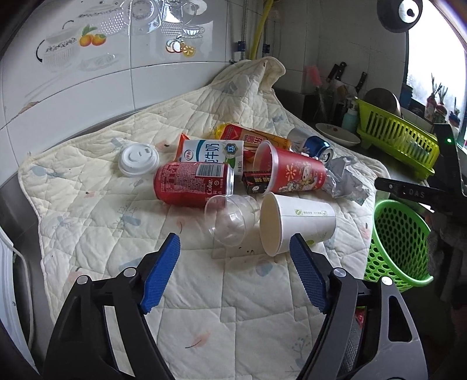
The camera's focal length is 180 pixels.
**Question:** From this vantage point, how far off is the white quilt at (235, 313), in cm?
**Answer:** 15.4 cm

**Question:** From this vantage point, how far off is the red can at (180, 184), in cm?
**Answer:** 23.4 cm

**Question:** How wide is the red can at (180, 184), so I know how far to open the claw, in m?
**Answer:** 0.063 m

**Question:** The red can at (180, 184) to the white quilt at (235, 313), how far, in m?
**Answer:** 0.173 m

